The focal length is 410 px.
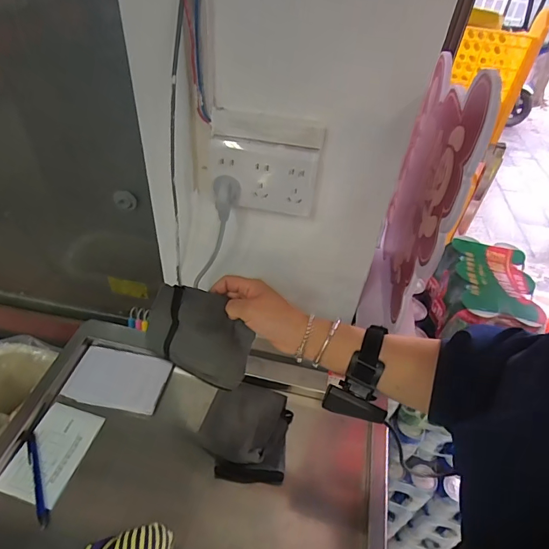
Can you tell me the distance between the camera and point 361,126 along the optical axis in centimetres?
47.5

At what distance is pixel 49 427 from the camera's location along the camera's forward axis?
23.85 inches

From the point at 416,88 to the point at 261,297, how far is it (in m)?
0.278

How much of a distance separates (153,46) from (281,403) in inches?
20.44

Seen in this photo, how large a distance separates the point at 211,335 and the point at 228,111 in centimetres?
26.8

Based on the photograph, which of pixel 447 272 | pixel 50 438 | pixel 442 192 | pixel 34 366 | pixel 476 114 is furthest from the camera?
pixel 34 366

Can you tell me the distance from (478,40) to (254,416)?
97.7 cm

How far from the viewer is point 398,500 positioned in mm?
882

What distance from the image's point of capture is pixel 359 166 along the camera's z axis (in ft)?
1.789

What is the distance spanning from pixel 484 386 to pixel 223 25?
1.415 feet

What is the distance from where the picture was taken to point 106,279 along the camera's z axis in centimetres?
122.2

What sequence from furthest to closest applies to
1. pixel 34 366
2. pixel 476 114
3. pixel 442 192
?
1. pixel 34 366
2. pixel 442 192
3. pixel 476 114

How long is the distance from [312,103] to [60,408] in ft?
1.871

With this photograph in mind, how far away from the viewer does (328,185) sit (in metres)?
0.576

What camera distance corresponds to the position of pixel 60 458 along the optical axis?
577 millimetres

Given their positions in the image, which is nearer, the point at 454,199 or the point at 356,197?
the point at 454,199

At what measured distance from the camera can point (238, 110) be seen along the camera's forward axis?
476mm

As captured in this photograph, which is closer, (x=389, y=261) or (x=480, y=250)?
(x=480, y=250)

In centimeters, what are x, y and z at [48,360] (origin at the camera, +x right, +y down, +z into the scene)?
(-55.4, 21.2, 99.9)

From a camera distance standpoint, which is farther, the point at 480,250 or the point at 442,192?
the point at 480,250

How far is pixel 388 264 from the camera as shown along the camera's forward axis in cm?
74.7

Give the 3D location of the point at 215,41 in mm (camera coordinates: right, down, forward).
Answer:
(-62, -244, 428)

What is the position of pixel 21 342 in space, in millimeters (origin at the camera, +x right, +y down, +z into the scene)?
(-609, 164, 981)
